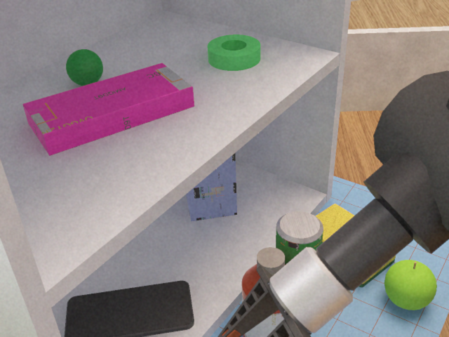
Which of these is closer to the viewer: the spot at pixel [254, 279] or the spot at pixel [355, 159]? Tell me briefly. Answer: The spot at pixel [254, 279], it seems.
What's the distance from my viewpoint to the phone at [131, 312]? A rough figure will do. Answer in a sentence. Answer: Its depth is about 668 mm.
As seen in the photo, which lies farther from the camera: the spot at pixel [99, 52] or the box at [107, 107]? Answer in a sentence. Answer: The spot at pixel [99, 52] is the more distant one.
